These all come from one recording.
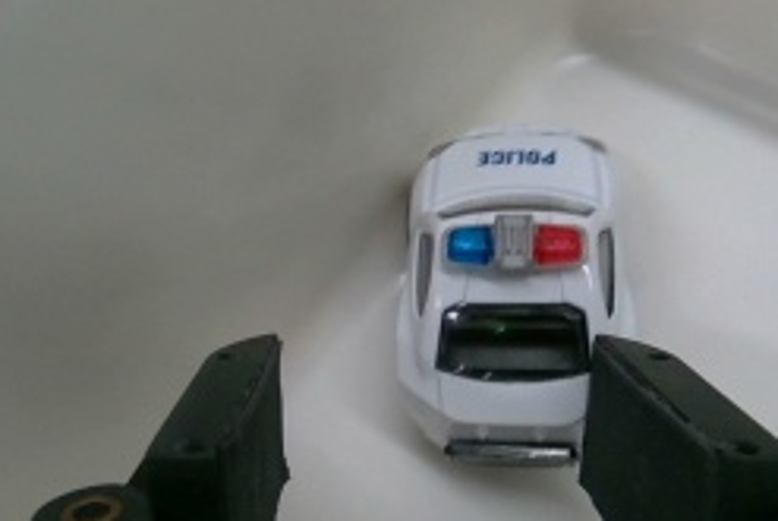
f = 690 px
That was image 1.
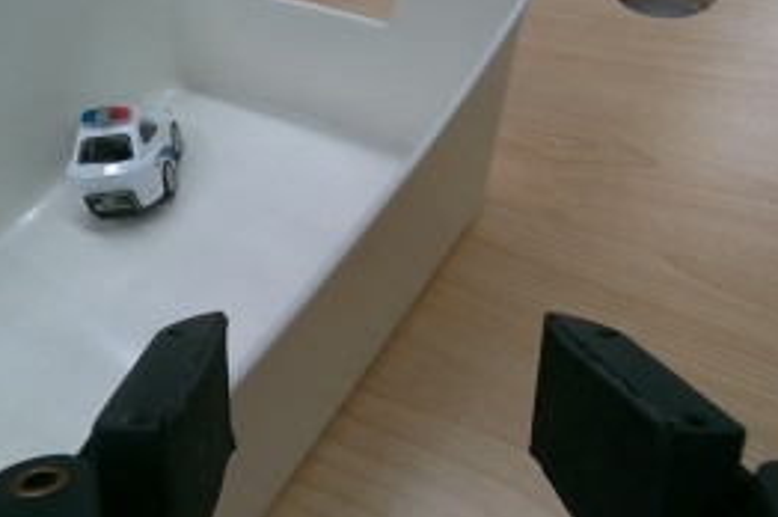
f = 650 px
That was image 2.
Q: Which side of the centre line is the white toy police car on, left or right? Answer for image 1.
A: right
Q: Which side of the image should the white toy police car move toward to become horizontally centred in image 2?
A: right
